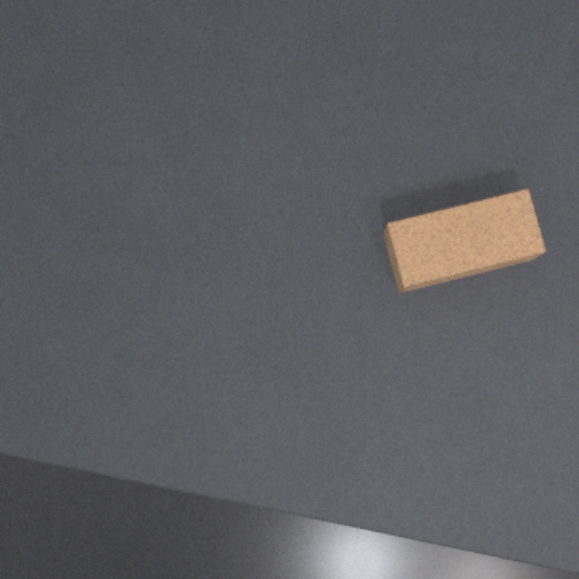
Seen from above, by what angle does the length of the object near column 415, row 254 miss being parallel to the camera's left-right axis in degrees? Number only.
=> 14
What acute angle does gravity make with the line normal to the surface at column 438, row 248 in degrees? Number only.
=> 0
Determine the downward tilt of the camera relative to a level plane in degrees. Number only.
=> 82
